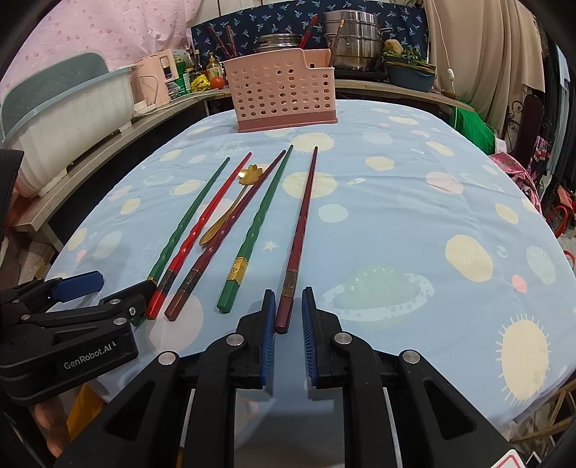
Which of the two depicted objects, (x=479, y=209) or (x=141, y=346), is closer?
(x=141, y=346)

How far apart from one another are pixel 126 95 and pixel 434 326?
2.377ft

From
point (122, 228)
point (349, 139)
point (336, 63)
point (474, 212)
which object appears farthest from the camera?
point (336, 63)

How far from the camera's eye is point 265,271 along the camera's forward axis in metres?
0.149

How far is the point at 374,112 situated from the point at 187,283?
1.594 feet

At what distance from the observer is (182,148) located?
36.7 cm

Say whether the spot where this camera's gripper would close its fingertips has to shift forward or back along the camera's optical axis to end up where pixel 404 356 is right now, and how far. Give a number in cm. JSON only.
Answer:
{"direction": "back", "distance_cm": 7.2}

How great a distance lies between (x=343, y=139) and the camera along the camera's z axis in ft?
0.951

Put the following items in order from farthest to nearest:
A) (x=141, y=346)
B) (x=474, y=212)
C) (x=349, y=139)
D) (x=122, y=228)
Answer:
(x=349, y=139)
(x=122, y=228)
(x=474, y=212)
(x=141, y=346)

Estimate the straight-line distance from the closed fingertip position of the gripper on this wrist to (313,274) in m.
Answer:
0.025

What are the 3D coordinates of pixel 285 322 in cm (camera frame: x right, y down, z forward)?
(-0.2, 4.4, 11.8)

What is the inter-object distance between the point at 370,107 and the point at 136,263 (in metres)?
0.563

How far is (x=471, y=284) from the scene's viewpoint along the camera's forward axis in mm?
116

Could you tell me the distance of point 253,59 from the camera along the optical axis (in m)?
0.272

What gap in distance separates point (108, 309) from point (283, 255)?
0.387 feet

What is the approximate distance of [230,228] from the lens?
0.598 ft

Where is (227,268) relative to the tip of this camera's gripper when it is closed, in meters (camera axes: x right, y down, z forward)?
(-0.045, -0.018, 0.024)

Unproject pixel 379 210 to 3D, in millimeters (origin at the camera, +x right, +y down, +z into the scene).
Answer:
(77, -27, 178)

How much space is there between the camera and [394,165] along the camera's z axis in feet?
0.751

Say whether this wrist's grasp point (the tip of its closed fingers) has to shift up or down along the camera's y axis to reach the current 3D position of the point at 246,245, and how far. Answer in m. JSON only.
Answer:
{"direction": "up", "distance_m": 0.034}

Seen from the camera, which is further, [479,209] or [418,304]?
[479,209]

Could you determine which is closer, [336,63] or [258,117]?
[258,117]

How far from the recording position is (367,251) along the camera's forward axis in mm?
150

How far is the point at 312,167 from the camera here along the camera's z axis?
236 mm

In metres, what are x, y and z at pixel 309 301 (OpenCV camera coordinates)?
(0.009, 0.026, 0.098)

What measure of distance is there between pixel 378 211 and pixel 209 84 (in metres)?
1.174

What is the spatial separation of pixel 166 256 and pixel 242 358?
0.445 feet
